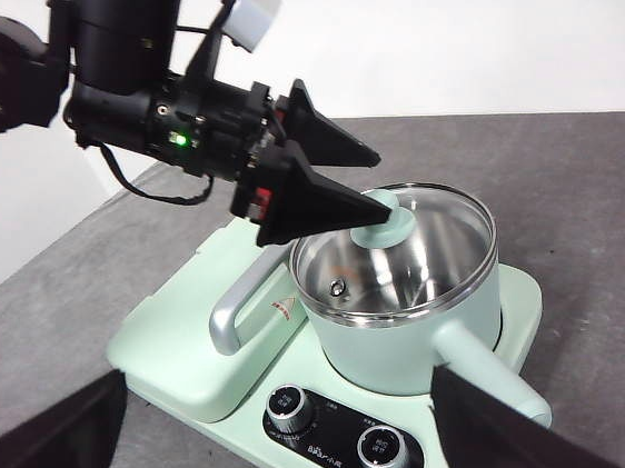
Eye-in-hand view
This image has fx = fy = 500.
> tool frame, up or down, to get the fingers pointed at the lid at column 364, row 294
Down.
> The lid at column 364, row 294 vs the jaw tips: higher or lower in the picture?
Higher.
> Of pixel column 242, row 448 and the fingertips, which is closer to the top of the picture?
The fingertips.
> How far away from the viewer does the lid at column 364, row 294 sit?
Approximately 36.9 centimetres.
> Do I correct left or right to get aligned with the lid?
Right.
